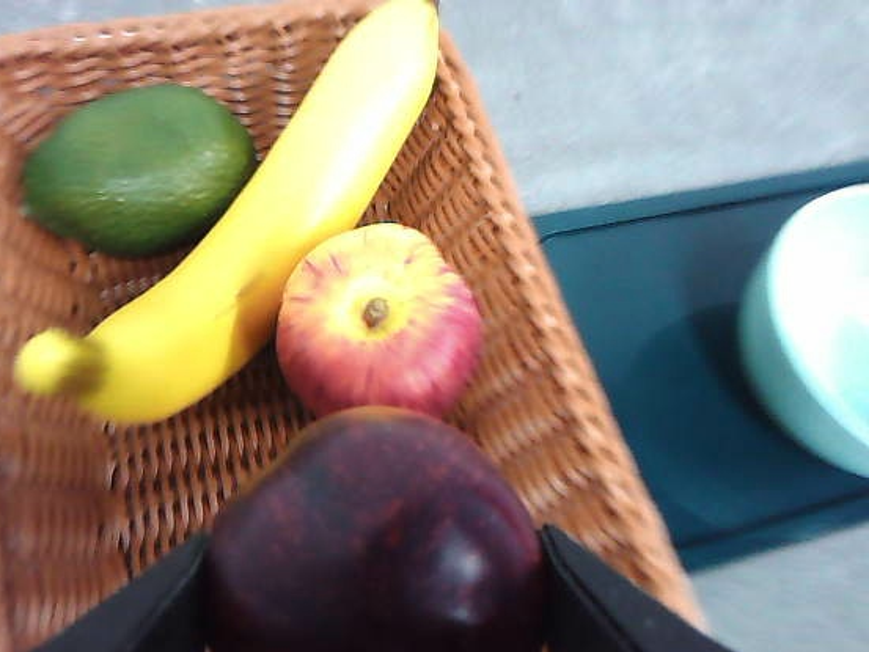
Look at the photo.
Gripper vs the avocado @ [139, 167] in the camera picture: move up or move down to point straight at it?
up

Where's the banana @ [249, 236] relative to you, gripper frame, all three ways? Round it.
left: 5 cm, up: 3 cm, forward: 15 cm

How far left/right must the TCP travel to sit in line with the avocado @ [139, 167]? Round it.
left: 9 cm

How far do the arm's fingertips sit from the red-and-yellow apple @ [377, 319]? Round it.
11 cm

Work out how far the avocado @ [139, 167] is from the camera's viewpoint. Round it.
25 cm

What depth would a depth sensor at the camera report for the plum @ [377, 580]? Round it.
10 cm

